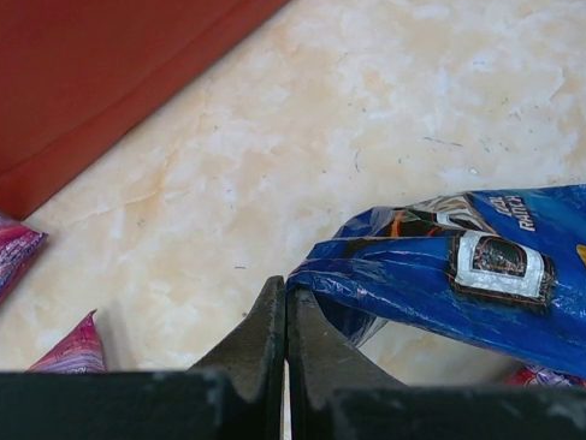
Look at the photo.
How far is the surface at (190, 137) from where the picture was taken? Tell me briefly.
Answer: About 34.5 centimeters from the camera.
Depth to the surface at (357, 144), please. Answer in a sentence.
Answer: It's about 31.5 centimeters away.
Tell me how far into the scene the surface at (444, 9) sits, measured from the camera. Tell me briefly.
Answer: About 34.3 centimeters from the camera.
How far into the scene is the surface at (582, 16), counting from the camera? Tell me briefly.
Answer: About 31.7 centimeters from the camera.
